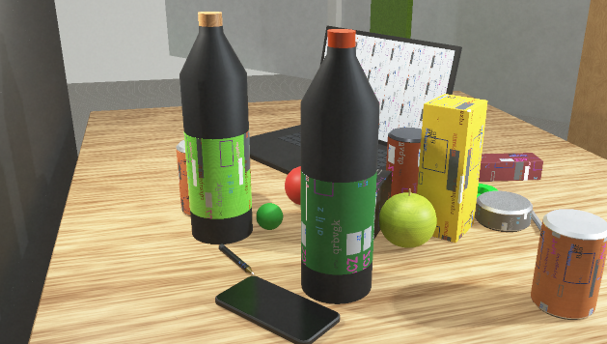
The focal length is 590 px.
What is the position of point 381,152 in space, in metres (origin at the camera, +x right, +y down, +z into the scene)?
(0.156, -0.040, 1.170)

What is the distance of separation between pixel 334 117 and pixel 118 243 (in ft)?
1.32

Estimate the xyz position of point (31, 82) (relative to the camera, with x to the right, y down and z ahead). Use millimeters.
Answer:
(-460, -151, 1035)

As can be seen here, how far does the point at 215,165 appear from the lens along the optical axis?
797 mm

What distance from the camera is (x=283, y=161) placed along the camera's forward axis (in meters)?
1.12

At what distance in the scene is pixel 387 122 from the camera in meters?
1.20

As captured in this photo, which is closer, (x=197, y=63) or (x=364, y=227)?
(x=364, y=227)

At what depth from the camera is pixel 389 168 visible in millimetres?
970

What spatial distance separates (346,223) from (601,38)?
151.1 centimetres

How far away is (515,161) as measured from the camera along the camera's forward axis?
1.05 meters

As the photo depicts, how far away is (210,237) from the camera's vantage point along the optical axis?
83.7cm

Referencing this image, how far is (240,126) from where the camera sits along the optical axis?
79.6 centimetres

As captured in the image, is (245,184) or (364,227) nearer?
(364,227)

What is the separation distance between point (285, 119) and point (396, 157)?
1.746 ft

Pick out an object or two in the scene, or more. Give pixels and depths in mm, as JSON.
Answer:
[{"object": "box", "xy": [452, 161], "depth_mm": 802}, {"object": "bottle", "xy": [338, 176], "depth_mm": 639}, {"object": "ball", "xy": [269, 216], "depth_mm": 858}, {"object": "can", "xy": [569, 263], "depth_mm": 633}]

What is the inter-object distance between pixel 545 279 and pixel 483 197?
10.09 inches

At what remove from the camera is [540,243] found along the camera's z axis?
664mm
